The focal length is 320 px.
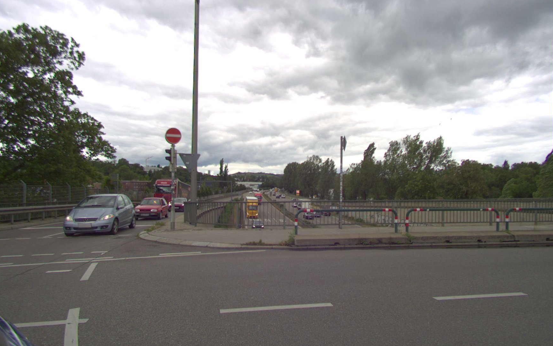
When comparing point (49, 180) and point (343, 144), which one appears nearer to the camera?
point (343, 144)

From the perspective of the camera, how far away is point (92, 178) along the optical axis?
32.6 meters

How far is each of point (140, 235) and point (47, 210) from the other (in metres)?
11.4

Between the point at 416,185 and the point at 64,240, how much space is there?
66173 millimetres

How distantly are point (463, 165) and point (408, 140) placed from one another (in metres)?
26.8

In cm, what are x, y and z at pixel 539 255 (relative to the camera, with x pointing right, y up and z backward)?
(640, -196, -789)

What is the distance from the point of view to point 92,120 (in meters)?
30.0

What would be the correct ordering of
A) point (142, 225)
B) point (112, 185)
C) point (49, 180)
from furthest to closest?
point (112, 185) > point (49, 180) > point (142, 225)

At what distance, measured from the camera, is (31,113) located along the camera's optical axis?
20.5 m

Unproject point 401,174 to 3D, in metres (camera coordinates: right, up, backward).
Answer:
(29.52, -0.48, -76.29)

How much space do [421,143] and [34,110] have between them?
74.4 m

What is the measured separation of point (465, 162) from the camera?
180 ft

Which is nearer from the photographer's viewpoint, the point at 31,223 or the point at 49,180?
the point at 31,223

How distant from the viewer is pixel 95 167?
1356 inches

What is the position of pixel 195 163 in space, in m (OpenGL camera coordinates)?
(-3.28, 0.37, -12.69)

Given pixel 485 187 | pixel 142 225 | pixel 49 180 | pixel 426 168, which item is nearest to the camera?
pixel 142 225

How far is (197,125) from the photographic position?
52.7 feet

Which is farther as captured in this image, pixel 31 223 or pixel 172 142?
pixel 31 223

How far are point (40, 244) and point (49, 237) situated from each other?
2.33 meters

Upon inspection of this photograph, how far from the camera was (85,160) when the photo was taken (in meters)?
29.0

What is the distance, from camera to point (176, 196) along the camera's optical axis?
144 feet

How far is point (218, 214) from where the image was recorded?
12.4m

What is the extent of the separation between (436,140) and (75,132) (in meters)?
74.7
